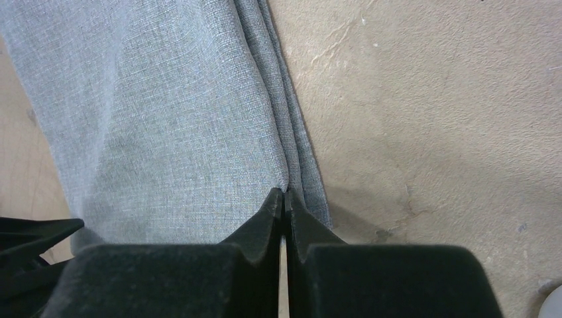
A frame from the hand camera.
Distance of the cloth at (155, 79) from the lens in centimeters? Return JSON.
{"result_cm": 18.4}
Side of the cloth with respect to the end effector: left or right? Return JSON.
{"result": "left"}
